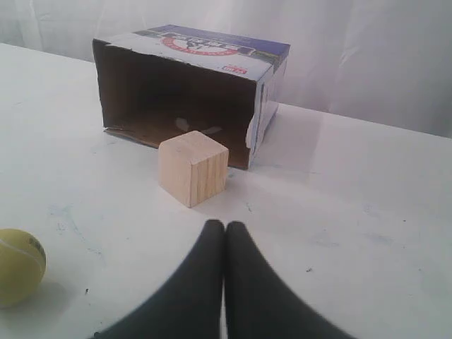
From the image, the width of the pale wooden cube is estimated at eight centimetres.
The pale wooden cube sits thirty-eight centimetres from the camera.
